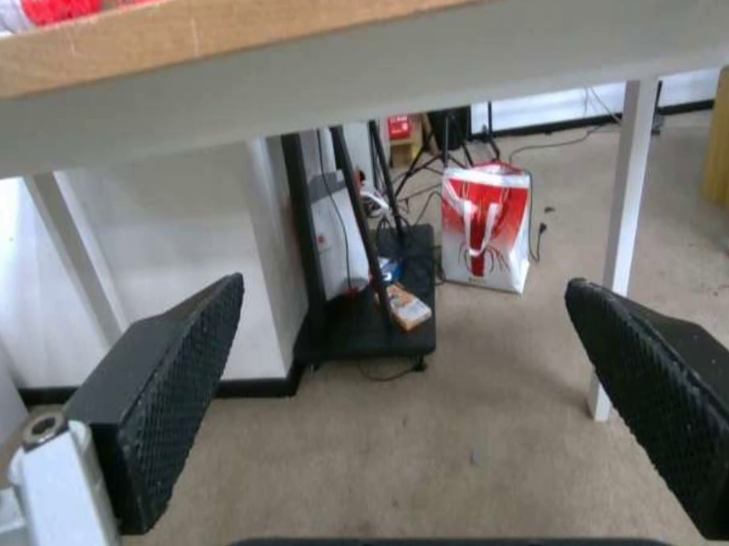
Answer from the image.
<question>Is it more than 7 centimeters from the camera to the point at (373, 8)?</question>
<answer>Yes</answer>
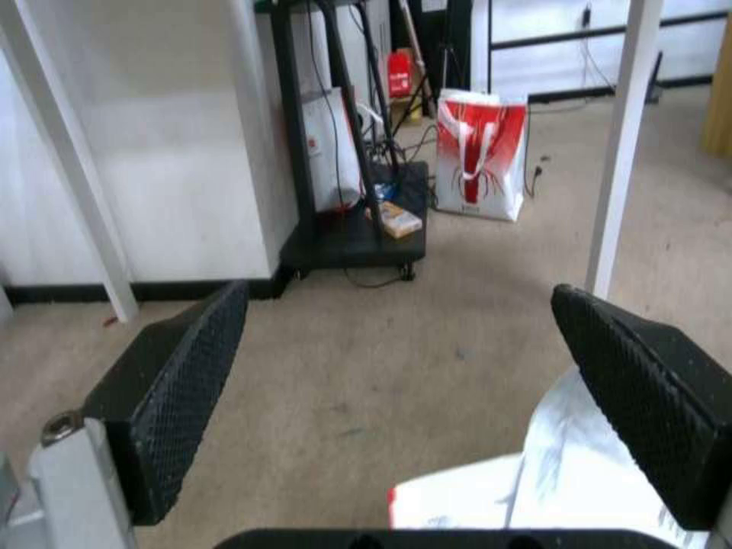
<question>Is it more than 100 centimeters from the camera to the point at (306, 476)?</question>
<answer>No</answer>
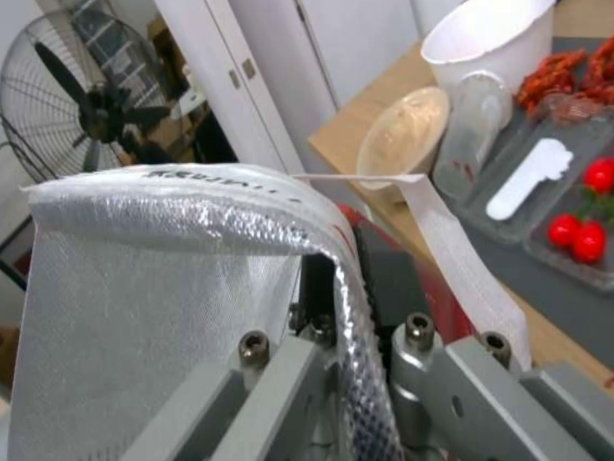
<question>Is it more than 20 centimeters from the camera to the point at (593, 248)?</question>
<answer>Yes</answer>
